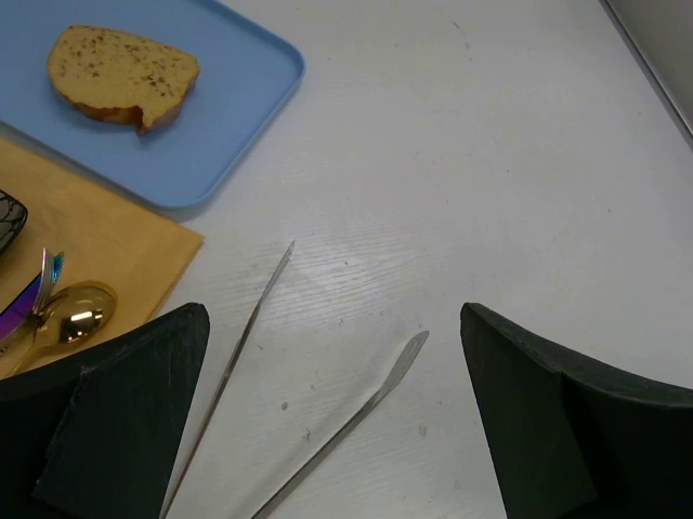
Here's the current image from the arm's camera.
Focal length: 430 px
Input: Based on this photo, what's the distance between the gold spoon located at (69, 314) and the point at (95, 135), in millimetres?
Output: about 152 millimetres
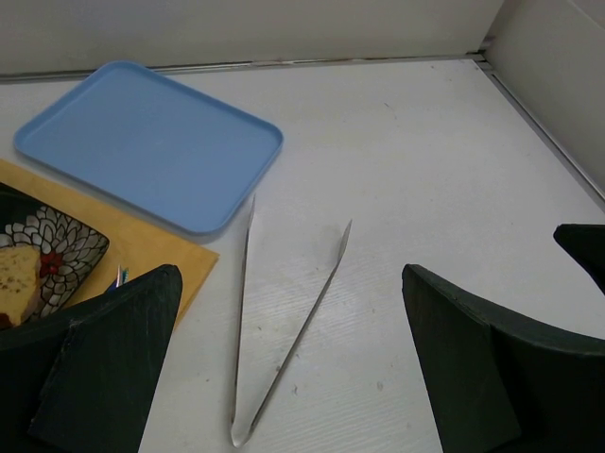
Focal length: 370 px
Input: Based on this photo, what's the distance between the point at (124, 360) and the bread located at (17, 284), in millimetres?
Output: about 332 millimetres
